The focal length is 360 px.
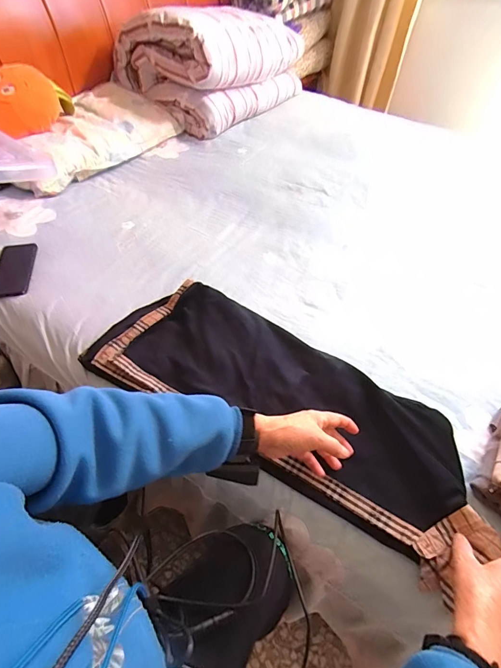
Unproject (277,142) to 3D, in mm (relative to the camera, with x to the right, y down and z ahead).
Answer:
(99, -723, 1361)

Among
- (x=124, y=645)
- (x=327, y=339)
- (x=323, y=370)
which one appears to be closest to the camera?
(x=124, y=645)

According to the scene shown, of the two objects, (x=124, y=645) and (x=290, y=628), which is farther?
(x=290, y=628)

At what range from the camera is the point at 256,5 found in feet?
5.795

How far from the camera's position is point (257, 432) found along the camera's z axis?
0.442 metres

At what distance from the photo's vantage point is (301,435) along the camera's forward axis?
44.9 cm

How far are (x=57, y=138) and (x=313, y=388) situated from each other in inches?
42.76

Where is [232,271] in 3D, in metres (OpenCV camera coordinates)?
(-0.045, -0.148, 0.851)

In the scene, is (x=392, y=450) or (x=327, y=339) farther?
(x=327, y=339)

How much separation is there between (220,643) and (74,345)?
1.805 ft

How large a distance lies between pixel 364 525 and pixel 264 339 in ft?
1.090

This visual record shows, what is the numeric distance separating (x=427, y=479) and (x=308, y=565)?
225 mm

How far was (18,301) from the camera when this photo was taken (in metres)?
0.770

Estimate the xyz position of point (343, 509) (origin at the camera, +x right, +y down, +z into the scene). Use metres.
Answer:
(0.133, 0.252, 0.511)

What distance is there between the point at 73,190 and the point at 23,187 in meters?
0.128

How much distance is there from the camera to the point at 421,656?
0.337 meters

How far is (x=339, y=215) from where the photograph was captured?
1.036 m

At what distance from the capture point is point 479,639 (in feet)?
1.135

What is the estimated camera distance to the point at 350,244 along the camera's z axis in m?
0.950

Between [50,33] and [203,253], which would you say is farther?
[50,33]

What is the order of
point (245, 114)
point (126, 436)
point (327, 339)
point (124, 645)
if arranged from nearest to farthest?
point (124, 645)
point (126, 436)
point (327, 339)
point (245, 114)

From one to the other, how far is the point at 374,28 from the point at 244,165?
4.640 feet

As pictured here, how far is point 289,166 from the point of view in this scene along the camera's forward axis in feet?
4.174
